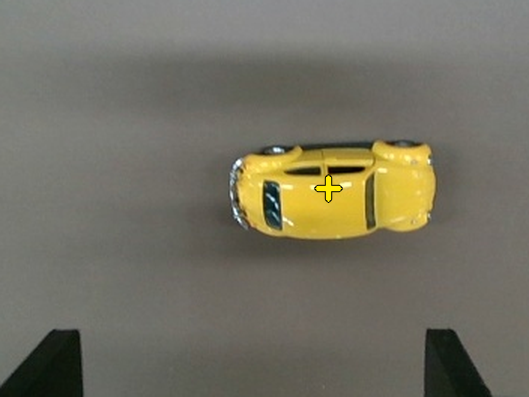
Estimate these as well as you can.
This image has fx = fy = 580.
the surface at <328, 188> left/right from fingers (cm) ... right 2.8
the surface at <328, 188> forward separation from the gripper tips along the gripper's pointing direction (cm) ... 12.8
